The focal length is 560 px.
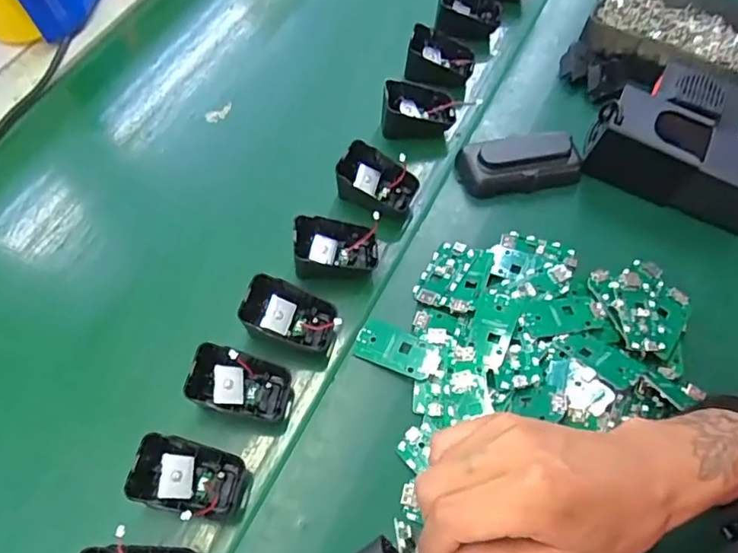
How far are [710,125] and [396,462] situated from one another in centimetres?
38.9

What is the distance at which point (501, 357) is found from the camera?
1.321 ft

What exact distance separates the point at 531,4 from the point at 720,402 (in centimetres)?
51.3

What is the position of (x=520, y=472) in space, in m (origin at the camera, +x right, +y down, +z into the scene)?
(0.065, 0.084, 0.234)

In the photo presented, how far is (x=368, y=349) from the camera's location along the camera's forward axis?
1.363ft

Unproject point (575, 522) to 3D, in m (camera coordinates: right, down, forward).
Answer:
(0.085, 0.102, 0.225)

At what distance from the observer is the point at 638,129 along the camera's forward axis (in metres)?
0.48

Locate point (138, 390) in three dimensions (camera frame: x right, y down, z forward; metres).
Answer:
(-0.280, 0.140, 0.658)

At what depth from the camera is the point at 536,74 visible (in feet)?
1.94

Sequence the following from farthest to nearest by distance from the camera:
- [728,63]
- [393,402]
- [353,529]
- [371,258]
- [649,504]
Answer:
1. [728,63]
2. [371,258]
3. [393,402]
4. [353,529]
5. [649,504]

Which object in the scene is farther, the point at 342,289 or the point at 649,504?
the point at 342,289

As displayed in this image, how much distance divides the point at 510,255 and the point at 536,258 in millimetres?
21

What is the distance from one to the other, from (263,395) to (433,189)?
233 mm

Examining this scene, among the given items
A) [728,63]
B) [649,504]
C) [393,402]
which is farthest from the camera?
[728,63]

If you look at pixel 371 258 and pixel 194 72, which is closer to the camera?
pixel 371 258

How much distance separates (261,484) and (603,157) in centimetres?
39.6

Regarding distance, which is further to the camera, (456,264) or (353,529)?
(456,264)

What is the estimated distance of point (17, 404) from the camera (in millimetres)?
594

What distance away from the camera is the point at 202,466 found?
36.9cm

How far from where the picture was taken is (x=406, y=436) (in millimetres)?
382

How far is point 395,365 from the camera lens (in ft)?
1.33

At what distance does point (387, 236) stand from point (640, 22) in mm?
375

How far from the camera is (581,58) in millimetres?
584
